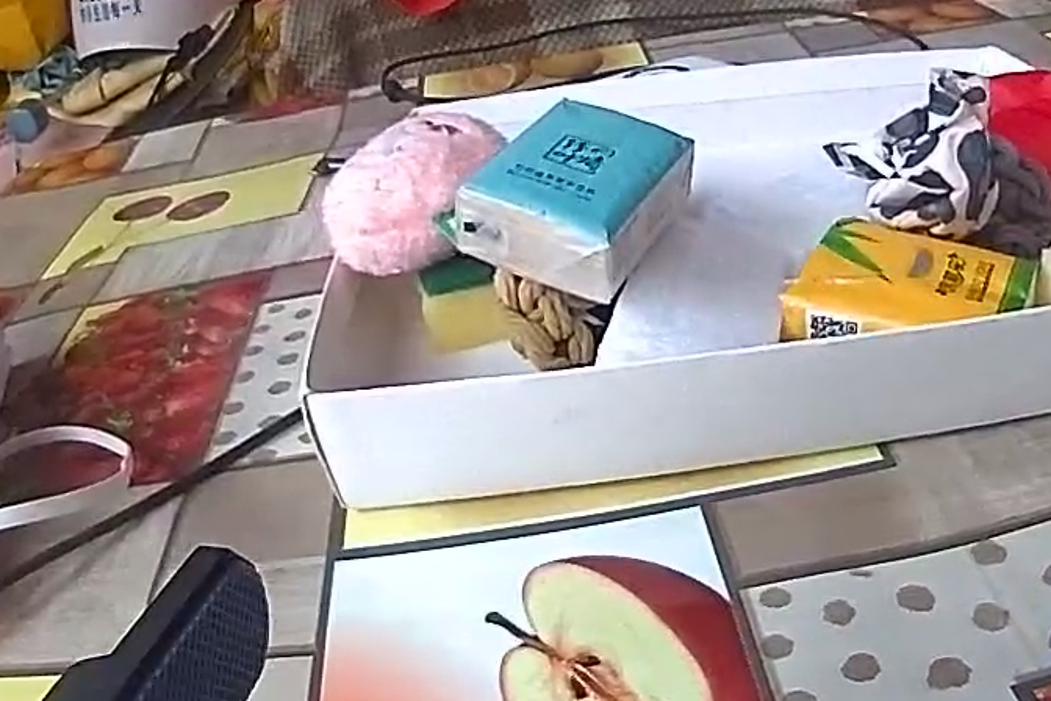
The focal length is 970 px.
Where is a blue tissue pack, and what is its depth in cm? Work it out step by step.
Position in the image: (577, 202)
Opposite edges: (488, 160), (664, 231)
Size in the image = √((664 − 488)² + (231 − 160)²) = 190 px
Real size ≈ 5.8 cm
Depth = focal length × real size / size in the image = 970 × 5.8 / 190 = 29.6 cm
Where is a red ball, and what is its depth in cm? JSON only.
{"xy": [1047, 124], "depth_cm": 36.2}
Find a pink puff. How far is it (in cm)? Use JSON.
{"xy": [405, 194], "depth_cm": 30.3}
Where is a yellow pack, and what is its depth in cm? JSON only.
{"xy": [906, 288], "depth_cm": 28.9}
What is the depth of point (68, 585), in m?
0.242
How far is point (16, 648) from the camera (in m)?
0.218
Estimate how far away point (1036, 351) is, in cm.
25.9
